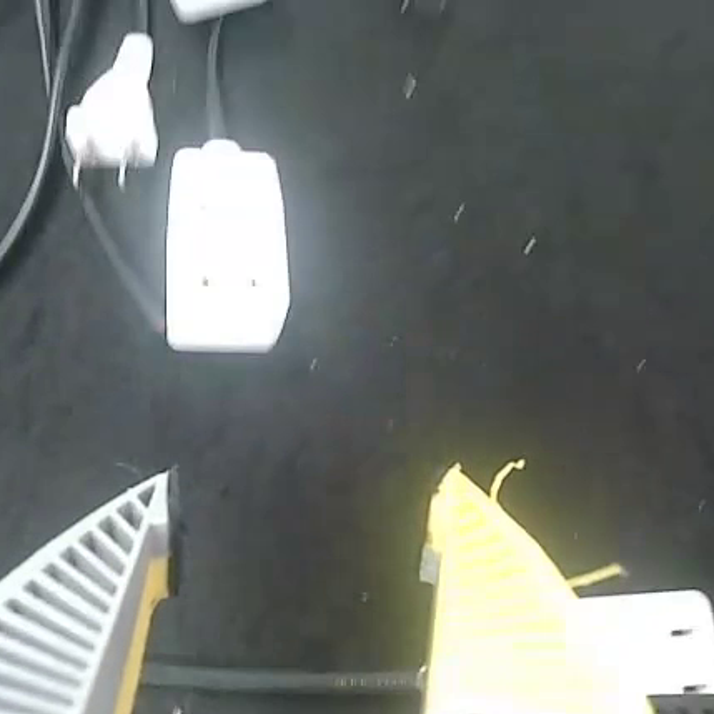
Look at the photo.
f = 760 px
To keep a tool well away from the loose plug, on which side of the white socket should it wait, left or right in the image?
right
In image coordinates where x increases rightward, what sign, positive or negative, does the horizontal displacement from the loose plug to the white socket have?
positive
